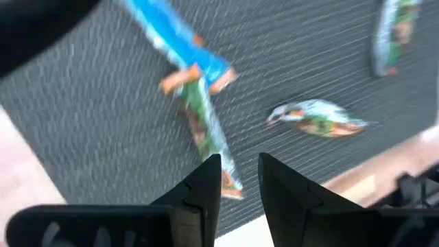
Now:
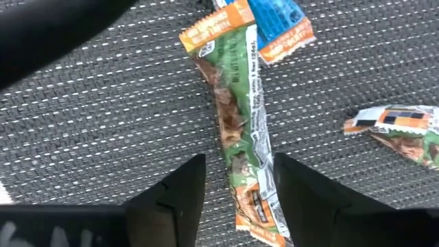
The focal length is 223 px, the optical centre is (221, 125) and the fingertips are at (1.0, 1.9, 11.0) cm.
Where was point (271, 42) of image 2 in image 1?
[214, 83]
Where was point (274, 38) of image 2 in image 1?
[216, 80]
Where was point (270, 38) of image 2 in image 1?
[213, 80]
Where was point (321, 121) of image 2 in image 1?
[252, 119]
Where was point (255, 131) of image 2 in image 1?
[213, 131]
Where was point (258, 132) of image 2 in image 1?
[215, 131]
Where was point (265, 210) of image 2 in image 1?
[226, 176]
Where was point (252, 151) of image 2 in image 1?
[213, 143]
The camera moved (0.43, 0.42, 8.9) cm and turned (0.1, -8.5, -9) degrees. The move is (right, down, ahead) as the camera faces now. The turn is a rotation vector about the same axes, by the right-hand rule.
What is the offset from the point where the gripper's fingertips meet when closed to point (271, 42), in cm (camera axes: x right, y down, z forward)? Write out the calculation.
Same point in image 1: (214, 83)
Lens distortion: small
With the camera's turn undone = (214, 83) rotated by (-0.1, 8.5, 9) degrees = (254, 85)
Disparity in y = 85 - 42 = 43 px
Pixels from centre = 85 - 125 = -40 px
Depth = (focal length * move down - pixels from centre * move ahead) / disparity = (223 * 0.42 - (-40) * 8.9) / 43 = (93.66 - (-356)) / 43 = 449.66 / 43 = 10.5 cm
Right of the camera = (x - centre x) * depth / focal length = (271 - 221) * 10.5 / 223 = 2.4 cm
Down from the camera = (y - centre y) * depth / focal length = (42 - 125) * 10.5 / 223 = -3.9 cm
Offset = (right, down, depth) - fingertips = (2.4, -3.9, 10.5) - (1.0, 1.9, 11.0) = (1.4, -5.8, -0.5) cm
Between the fingers? no
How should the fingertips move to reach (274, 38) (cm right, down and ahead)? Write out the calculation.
Same point in image 1: (216, 80)
Lens distortion: small
With the camera's turn undone = (216, 80) rotated by (-0.1, 8.5, 9) degrees = (256, 82)
Disparity in y = 82 - 38 = 44 px
Pixels from centre = 82 - 125 = -43 px
Depth = (focal length * move down - pixels from centre * move ahead) / disparity = (223 * 0.42 - (-43) * 8.9) / 44 = (93.66 - (-382.7)) / 44 = 476.36 / 44 = 10.8 cm
Right of the camera = (x - centre x) * depth / focal length = (274 - 221) * 10.8 / 223 = 2.6 cm
Down from the camera = (y - centre y) * depth / focal length = (38 - 125) * 10.8 / 223 = -4.2 cm
Offset = (right, down, depth) - fingertips = (2.6, -4.2, 10.8) - (1.0, 1.9, 11.0) = (1.6, -6.1, -0.2) cm
Between the fingers? no
